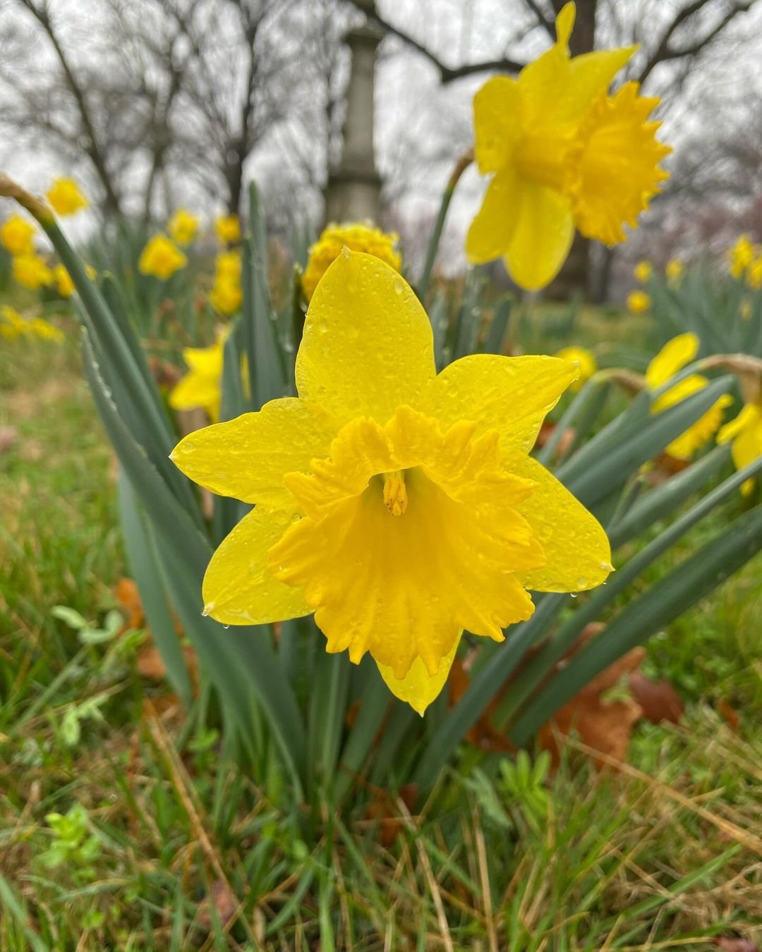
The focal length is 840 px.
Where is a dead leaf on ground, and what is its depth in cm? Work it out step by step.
Pixel: (597, 713)
Endpoints: (552, 759), (645, 650)
Apparent span = sqrt((645 - 552)**2 + (759 - 650)**2) = 143 px
Actual span ~ 5.7 cm
Distance = focal length * actual span / apparent span = 840 * 5.7 / 143 = 33.5 cm
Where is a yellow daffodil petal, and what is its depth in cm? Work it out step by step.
Pixel: (365, 342)
Endpoints: (365, 254), (365, 414)
Apparent span = 414 - 254 = 160 px
Actual span ~ 3.8 cm
Distance = focal length * actual span / apparent span = 840 * 3.8 / 160 = 19.9 cm
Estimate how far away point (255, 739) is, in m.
0.300
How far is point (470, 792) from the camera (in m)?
0.297
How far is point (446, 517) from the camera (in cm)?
21.9
